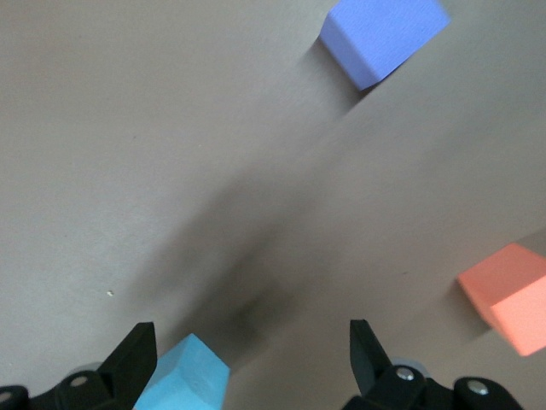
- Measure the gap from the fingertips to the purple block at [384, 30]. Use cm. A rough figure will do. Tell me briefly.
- 21 centimeters.
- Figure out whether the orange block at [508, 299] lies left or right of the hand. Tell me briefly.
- Right, that's it.
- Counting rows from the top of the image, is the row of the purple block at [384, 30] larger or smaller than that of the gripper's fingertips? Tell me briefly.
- The row number is smaller for the purple block at [384, 30].
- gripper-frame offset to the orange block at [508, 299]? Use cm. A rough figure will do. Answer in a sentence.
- Using the gripper's own axes, the move from the fingertips to the orange block at [508, 299] is 21 centimeters right, 3 centimeters down and 11 centimeters forward.
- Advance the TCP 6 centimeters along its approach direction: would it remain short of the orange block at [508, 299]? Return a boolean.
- true
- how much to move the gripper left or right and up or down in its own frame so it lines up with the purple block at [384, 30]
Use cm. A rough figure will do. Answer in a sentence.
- It's 9 centimeters right and 17 centimeters up in the gripper's frame.
